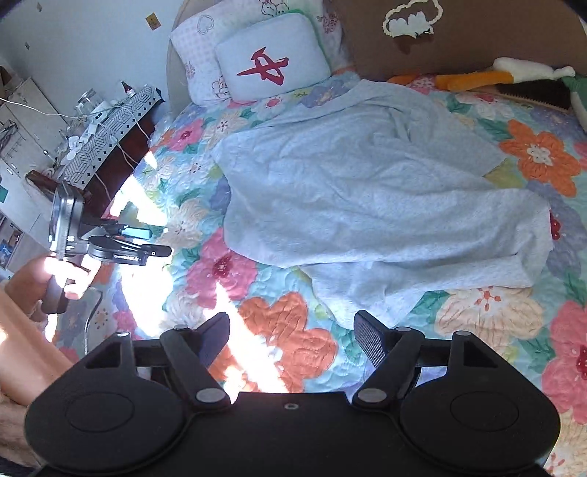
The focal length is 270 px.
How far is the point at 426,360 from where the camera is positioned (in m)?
0.081

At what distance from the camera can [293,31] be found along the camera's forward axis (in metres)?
0.529

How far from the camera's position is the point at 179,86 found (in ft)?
3.353

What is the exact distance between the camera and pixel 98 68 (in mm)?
1063

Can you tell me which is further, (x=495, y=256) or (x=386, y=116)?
(x=386, y=116)

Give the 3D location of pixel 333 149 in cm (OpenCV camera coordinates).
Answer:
(7.9, -20.0, 48.8)

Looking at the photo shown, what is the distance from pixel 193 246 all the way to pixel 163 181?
0.307 m

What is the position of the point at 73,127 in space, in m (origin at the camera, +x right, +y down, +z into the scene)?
(-1.213, -0.710, 1.030)

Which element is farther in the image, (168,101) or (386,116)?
(168,101)

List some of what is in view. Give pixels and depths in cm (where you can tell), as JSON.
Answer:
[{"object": "brown cushion", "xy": [458, 40]}, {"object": "floral quilt", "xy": [278, 315], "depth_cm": 36.0}, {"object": "curved cream headboard", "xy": [177, 79], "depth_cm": 98.8}, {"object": "pale wall", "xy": [73, 40]}, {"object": "cluttered dark side table", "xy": [109, 124], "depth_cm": 104.5}]

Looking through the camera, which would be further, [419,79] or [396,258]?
[419,79]

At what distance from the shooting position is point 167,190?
0.660 m

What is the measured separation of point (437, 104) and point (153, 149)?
2.925ft

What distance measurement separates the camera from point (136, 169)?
0.830m

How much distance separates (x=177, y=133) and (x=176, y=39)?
0.377m

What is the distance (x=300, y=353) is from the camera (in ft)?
1.049

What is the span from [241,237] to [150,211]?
34.4 cm

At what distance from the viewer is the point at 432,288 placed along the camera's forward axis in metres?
0.294
